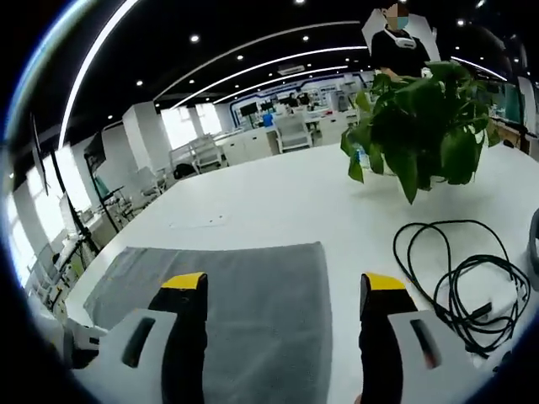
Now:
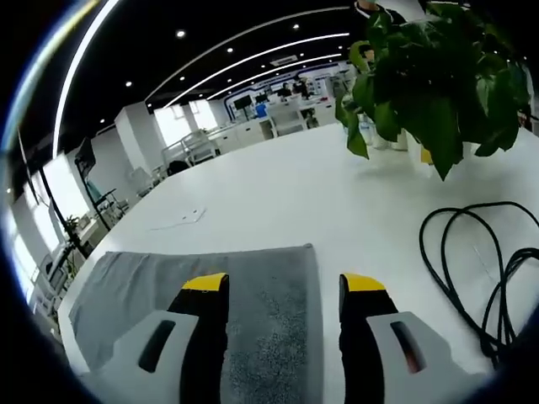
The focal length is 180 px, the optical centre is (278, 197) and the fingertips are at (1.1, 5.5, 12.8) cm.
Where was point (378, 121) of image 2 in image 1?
[371, 158]
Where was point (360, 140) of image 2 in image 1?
[358, 169]
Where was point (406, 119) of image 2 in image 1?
[390, 161]
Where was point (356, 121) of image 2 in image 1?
[356, 153]
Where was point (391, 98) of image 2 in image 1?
[382, 143]
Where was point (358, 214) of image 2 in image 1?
[352, 224]
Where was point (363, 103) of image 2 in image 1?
[362, 141]
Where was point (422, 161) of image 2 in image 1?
[402, 188]
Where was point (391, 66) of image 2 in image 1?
[385, 120]
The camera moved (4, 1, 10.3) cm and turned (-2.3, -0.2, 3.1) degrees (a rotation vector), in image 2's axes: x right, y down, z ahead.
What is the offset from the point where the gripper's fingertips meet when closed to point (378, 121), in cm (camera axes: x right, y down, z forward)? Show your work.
Match in image 1: (371, 158)
Lens distortion: too large to triangulate
Depth by eye ≈ 20.3 cm
Right of the camera ≈ 13.7 cm
Down from the camera ≈ -10.4 cm
Offset = (right, down, depth) - fingertips = (13.7, -10.4, 20.3) - (1.1, 5.5, 12.8) = (12.6, -15.9, 7.5) cm
Would the fingertips close on that exact spot? no
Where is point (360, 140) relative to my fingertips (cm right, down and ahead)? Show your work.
Match in image 1: (358, 169)
Lens distortion: too large to triangulate
Depth by eye ≈ 28.6 cm
Right of the camera ≈ 14.5 cm
Down from the camera ≈ -10.0 cm
Offset = (right, down, depth) - fingertips = (14.5, -10.0, 28.6) - (1.1, 5.5, 12.8) = (13.4, -15.5, 15.8) cm
Would the fingertips close on that exact spot? no
